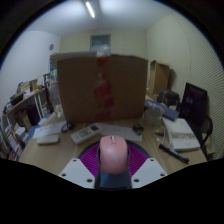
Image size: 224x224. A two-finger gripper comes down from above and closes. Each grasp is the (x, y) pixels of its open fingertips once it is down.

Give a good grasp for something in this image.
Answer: [[130, 132], [144, 127]]

